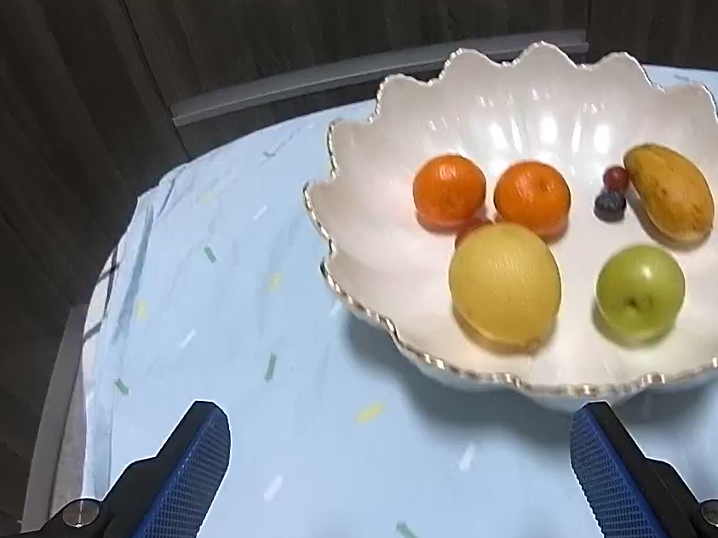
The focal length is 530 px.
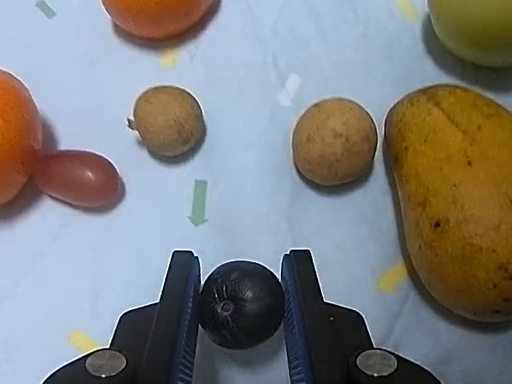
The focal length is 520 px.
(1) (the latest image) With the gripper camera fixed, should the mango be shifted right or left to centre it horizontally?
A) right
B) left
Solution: B
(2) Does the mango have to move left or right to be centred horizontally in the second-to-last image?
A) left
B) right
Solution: A
